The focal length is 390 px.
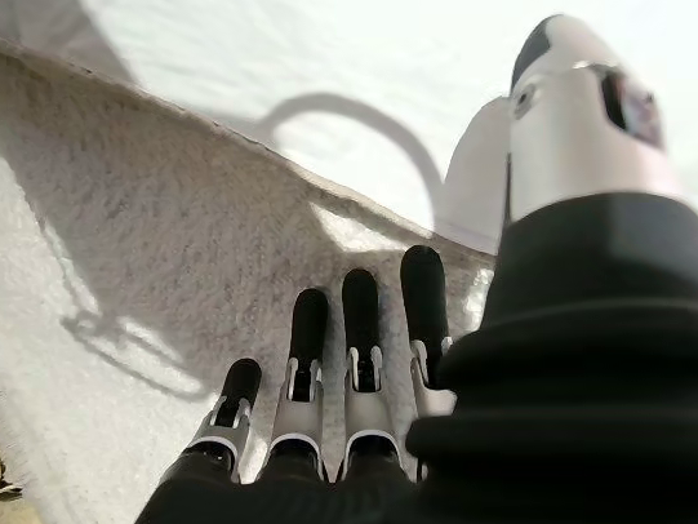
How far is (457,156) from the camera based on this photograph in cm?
13.6

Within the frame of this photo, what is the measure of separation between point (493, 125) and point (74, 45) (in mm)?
158

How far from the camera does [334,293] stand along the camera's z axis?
15.7cm

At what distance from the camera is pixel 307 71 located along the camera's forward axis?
0.137m

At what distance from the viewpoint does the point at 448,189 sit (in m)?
0.138

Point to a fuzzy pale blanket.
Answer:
[119, 253]

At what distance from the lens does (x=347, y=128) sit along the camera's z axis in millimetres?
139

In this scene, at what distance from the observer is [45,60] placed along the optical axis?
15.1 cm

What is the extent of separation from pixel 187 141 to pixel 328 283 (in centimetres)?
8.3

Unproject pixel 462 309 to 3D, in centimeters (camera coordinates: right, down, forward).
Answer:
(4.2, 1.7, 14.8)

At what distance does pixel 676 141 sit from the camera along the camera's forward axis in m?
0.135

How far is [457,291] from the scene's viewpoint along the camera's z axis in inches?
5.82

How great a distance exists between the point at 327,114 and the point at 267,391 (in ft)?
0.375

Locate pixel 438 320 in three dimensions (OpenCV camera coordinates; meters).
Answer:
(0.027, 0.018, 0.121)
